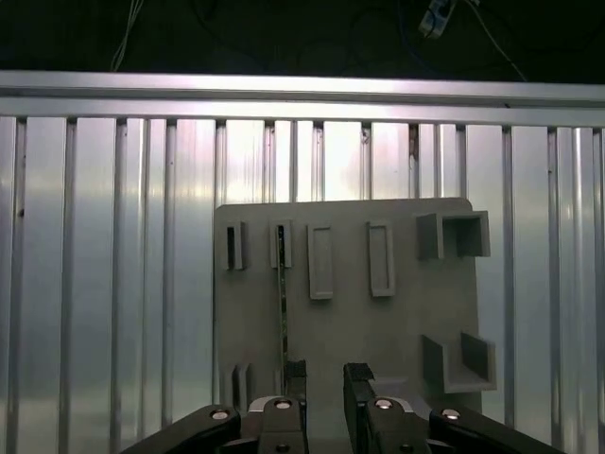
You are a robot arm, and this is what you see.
**Question:** How much is the distance from the grey tray @ (397, 331) to point (209, 263)?
**Answer:** Just about 16 cm.

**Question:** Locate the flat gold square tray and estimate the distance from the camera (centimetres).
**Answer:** No flat gold square tray in view, so I can't say.

**Question:** Point to a ribbed metal table.
**Answer:** (95, 285)

**Question:** How far away from the viewer does point (482, 100) sit?
**Answer:** 31 cm or so.

